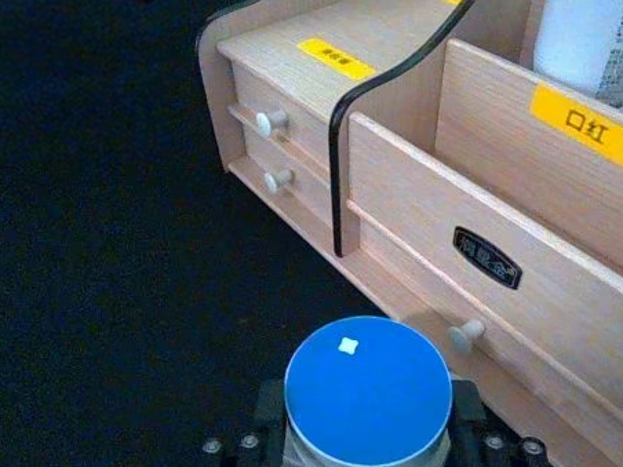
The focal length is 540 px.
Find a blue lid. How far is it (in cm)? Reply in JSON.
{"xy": [368, 394], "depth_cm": 17.1}
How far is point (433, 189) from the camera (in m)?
0.202
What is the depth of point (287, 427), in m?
0.171
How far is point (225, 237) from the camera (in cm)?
30.4
